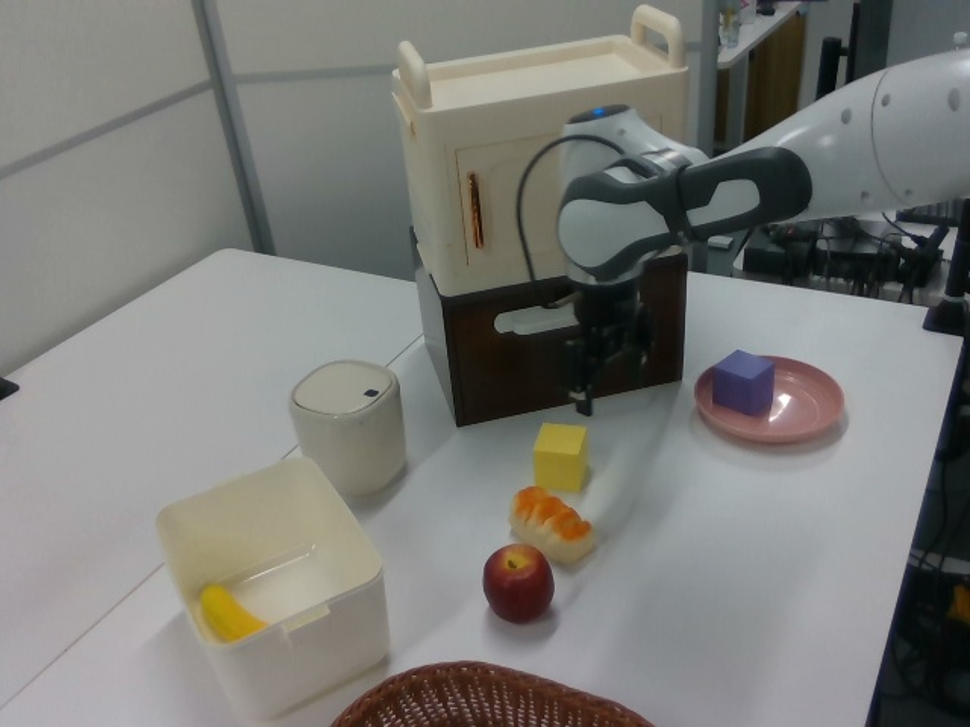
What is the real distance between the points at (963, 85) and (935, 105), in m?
0.02
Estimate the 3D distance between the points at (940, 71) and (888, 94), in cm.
3.7
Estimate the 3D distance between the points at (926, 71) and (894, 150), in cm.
5.8
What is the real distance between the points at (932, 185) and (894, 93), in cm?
7.3
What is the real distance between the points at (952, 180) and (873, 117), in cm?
7.3
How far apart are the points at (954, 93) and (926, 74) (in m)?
0.03
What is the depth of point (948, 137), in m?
0.65
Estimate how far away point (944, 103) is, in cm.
64.4
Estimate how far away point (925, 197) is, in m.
0.69
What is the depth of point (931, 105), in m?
0.65
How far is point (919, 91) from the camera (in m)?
0.66
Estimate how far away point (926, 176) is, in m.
0.67
